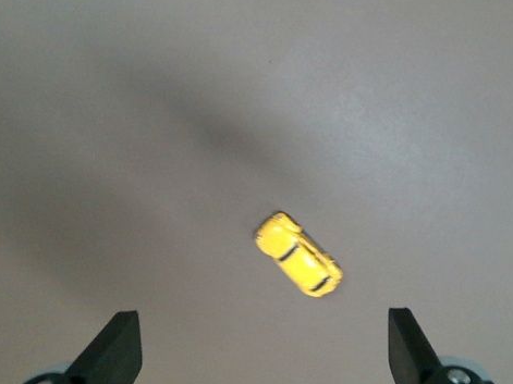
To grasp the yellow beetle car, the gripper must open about 4.5 centimetres.
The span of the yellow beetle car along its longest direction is 10.7 centimetres.
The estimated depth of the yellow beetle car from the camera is 44.9 centimetres.
